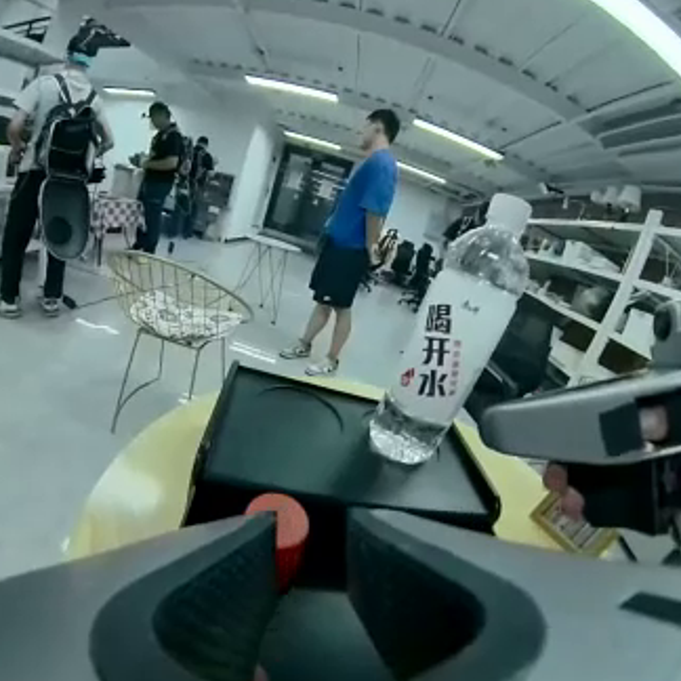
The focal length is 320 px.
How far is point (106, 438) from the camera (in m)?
1.11
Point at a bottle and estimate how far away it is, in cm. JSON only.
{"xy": [465, 312], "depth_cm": 19.9}
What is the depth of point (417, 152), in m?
4.39
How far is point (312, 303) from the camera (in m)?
3.45
